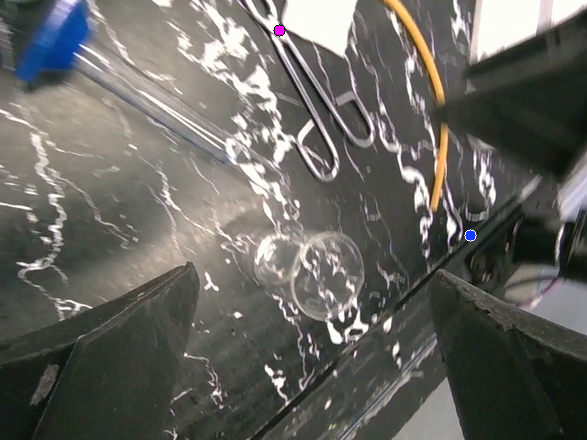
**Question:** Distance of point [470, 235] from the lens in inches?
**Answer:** about 17.5 in

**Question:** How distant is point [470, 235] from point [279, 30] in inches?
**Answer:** about 12.0 in

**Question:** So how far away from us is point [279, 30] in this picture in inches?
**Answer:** about 11.7 in

